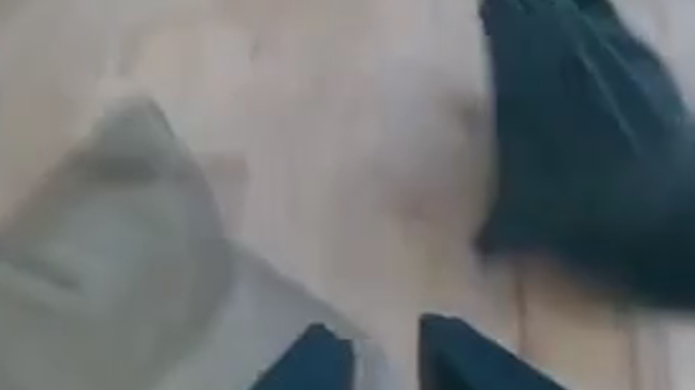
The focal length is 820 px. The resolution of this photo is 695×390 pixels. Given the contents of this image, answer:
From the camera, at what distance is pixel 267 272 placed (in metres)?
0.376

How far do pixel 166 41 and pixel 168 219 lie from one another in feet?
0.674

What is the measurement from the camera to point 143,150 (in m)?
0.357

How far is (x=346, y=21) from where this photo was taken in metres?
0.531

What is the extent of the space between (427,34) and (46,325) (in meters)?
0.330

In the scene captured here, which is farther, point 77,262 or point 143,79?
point 143,79

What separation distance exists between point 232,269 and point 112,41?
217 mm

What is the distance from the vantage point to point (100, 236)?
0.305 metres

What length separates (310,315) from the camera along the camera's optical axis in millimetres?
344

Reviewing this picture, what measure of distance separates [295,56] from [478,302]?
197 mm

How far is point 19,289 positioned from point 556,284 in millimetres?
248

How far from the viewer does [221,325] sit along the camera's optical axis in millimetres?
310

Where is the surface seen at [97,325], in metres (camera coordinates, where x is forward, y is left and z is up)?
(0.282, 0.088, -0.046)

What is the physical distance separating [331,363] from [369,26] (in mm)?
458

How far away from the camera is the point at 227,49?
0.496 metres

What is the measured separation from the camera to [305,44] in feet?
1.671

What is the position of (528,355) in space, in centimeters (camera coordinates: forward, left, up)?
(37.6, -8.1, -7.3)

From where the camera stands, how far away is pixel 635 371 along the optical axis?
378mm

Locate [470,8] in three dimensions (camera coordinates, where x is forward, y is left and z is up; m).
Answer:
(0.556, -0.081, 0.125)
